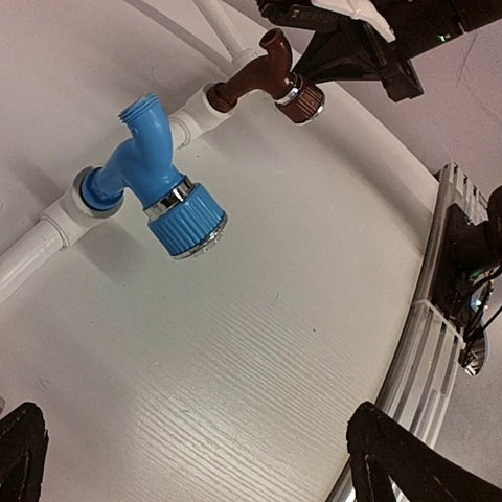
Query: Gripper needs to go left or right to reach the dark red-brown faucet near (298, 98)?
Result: right
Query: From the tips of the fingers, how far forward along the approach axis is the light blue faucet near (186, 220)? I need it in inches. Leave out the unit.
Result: 4.3
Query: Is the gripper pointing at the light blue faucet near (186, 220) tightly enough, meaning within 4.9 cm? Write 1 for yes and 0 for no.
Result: 1
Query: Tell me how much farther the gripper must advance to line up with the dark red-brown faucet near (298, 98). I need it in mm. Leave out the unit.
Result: 228
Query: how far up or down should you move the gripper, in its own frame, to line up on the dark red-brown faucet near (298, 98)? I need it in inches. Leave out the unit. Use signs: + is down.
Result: -3.1
